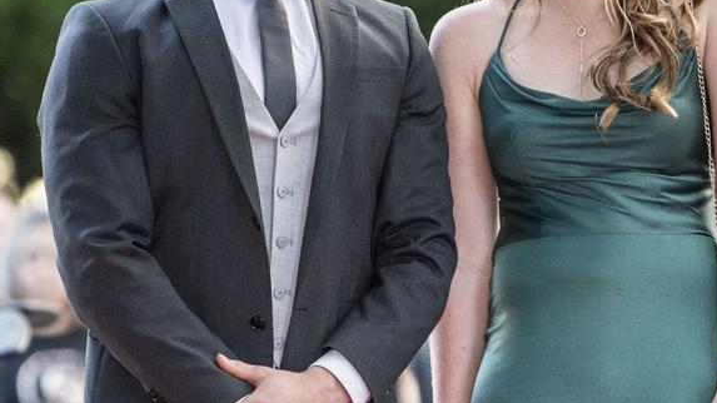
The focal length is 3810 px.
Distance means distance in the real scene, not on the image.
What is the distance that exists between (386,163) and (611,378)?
471 millimetres

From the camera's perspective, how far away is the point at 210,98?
5507 mm

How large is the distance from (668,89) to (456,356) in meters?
0.55

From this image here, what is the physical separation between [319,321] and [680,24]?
0.80 metres

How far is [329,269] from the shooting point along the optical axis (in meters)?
5.57

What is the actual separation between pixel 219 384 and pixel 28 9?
57.8 feet

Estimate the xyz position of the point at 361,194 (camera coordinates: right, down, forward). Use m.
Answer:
(0.00, -0.01, 5.65)

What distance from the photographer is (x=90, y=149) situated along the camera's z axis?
17.8ft

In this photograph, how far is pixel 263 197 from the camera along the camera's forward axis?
557 cm

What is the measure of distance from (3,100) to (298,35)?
19.6 m

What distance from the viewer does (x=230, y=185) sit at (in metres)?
5.52

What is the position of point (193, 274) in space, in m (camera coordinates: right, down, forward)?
(-0.24, 0.11, 5.51)

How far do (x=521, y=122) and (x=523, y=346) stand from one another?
356 mm

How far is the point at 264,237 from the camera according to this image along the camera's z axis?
5521 millimetres

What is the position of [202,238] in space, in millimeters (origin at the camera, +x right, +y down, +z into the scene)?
(-226, 53, 5510)

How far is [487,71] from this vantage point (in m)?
6.09

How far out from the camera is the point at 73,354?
396 inches

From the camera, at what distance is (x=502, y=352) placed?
592 centimetres
